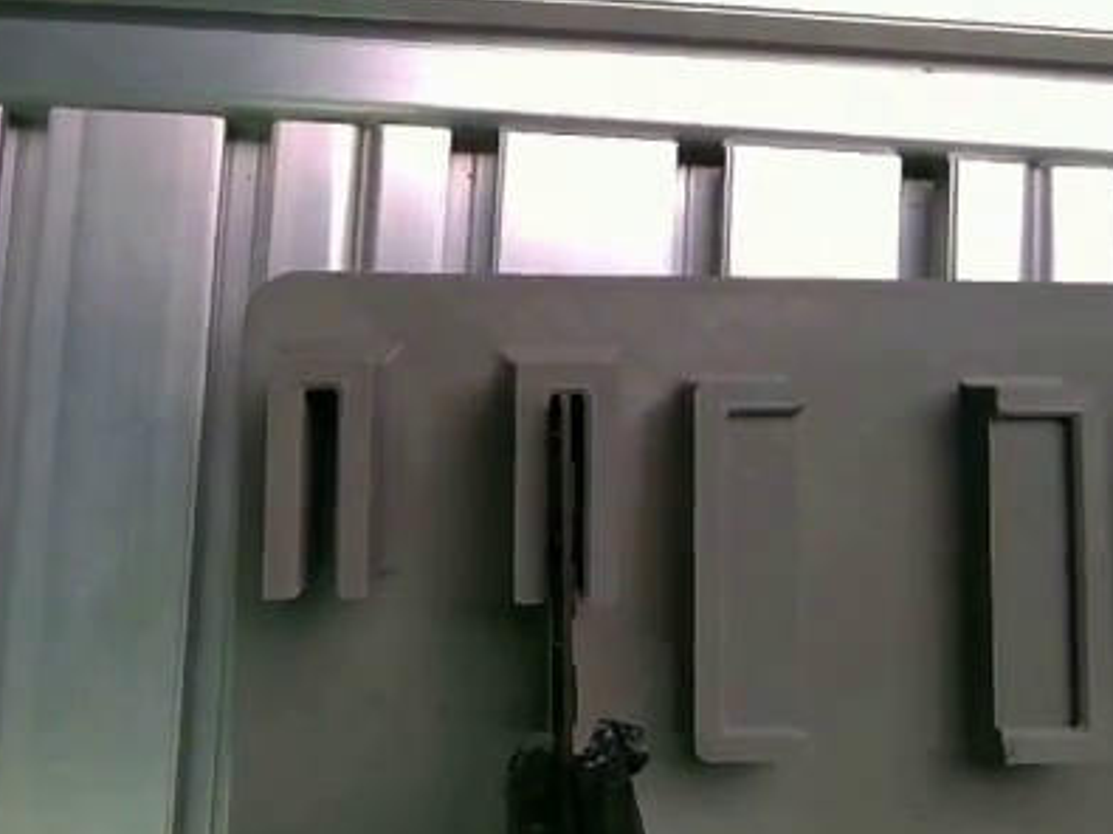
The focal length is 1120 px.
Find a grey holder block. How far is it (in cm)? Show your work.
Position in the image: (1035, 471)
Edges: (1034, 380), (1044, 766)
Apparent size = sqrt((1044 - 1034)**2 + (766 - 380)**2) = 386 px
True size ~ 6.0 cm
Distance = focal length * true size / apparent size = 1120 * 6.0 / 386 = 17.4 cm
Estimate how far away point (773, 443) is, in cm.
17.7
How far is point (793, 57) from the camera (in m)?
0.196
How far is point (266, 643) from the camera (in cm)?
18.3
